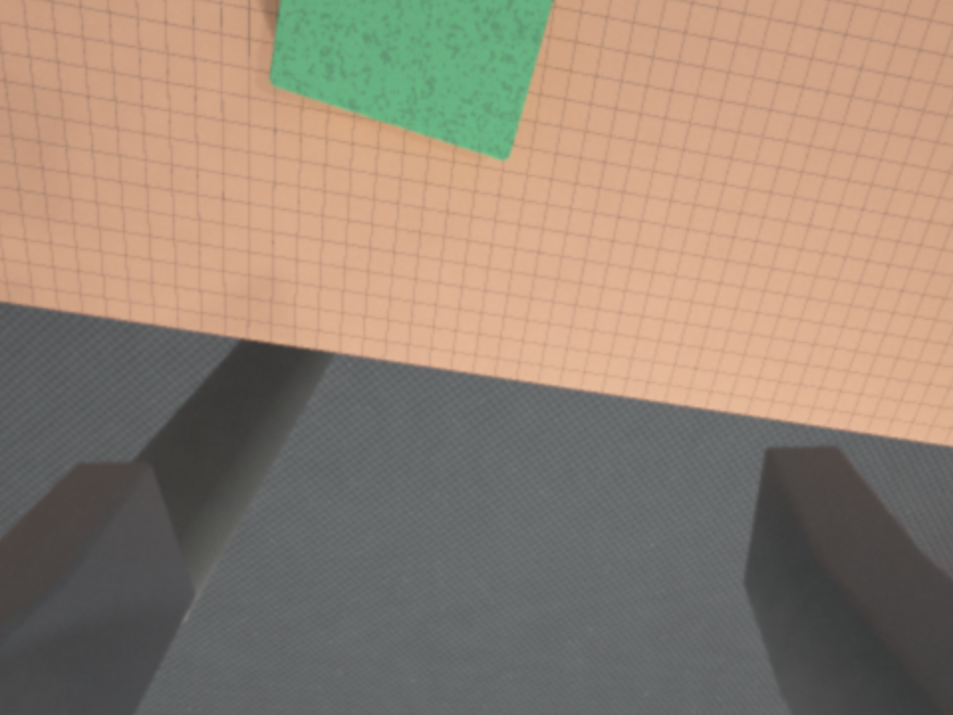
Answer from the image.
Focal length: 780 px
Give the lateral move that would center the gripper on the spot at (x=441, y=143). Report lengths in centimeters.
Left 3.4 cm.

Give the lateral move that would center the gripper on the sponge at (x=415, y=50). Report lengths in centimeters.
Left 4.0 cm.

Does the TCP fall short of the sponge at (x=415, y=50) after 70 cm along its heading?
No.

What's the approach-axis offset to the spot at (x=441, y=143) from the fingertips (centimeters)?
33.1 cm.

